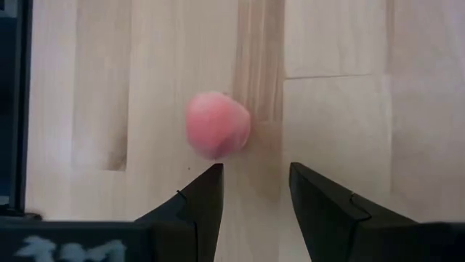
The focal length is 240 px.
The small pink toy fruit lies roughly 2.9 cm from the fingertips.
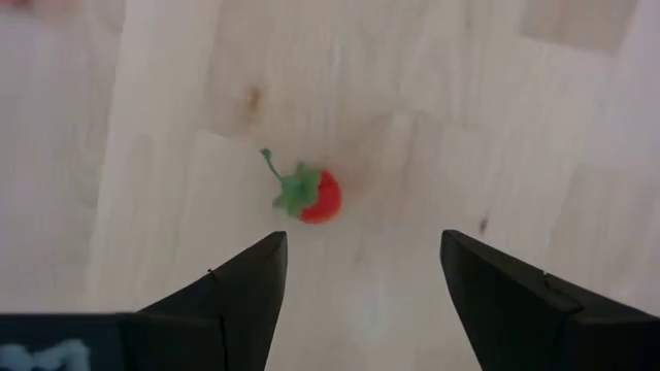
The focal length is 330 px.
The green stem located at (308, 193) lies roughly 6.5 cm from the fingertips.
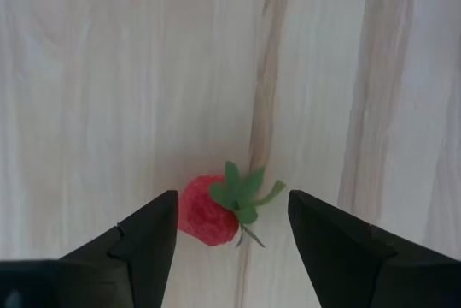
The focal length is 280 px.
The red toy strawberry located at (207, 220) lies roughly 2.3 cm from the fingertips.
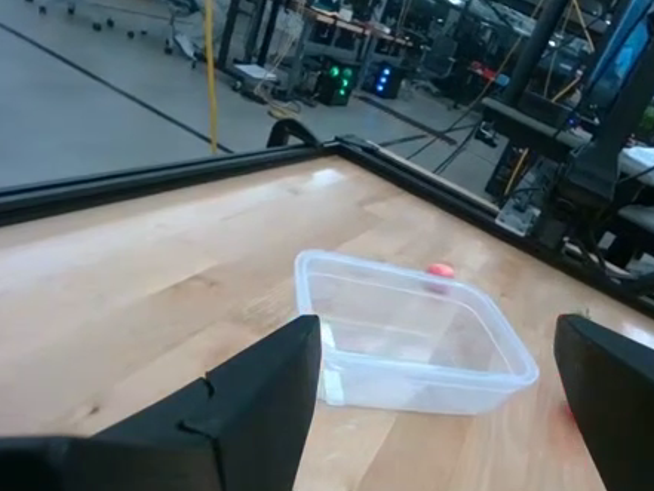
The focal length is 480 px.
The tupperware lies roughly 30.6 cm from the fingertips.
